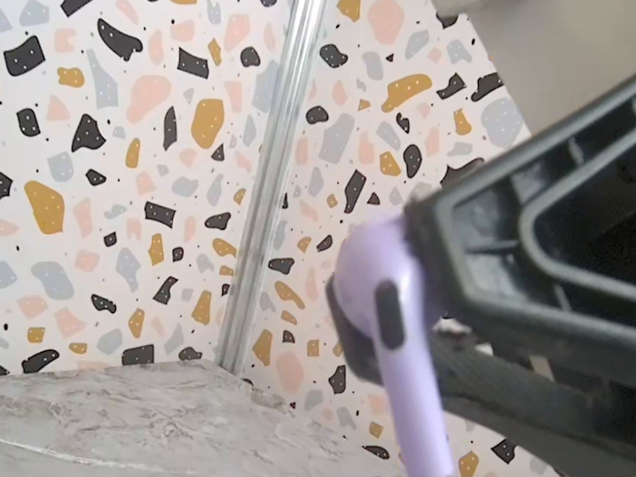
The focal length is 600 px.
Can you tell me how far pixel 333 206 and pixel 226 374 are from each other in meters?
0.29

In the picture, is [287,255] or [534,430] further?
[287,255]

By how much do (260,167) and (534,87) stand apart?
82.0cm

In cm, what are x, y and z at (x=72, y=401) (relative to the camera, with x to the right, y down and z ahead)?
(-27.8, 17.4, 66.5)

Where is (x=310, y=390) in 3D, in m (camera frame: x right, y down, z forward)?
(-0.011, 0.226, 0.914)

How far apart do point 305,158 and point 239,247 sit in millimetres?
165

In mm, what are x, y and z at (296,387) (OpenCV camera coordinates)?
(-34, 226, 930)

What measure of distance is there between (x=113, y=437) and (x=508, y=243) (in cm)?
61.0

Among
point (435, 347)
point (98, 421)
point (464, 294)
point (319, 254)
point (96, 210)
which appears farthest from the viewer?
point (319, 254)

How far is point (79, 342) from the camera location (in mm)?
779

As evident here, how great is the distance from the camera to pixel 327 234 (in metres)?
0.93

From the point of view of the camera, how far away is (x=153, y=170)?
817 mm

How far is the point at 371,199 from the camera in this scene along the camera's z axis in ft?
2.94

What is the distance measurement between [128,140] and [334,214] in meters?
0.31

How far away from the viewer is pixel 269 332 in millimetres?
969

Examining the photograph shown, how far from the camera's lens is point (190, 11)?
809 mm

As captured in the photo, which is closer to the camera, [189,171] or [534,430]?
[534,430]

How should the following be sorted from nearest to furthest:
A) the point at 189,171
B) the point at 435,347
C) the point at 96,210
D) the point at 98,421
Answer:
the point at 435,347, the point at 98,421, the point at 96,210, the point at 189,171

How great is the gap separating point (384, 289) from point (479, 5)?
102mm

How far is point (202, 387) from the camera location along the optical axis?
32.21 inches

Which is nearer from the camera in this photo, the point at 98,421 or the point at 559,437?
the point at 559,437

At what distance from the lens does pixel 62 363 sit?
76.4cm

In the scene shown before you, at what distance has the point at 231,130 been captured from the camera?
2.975 feet
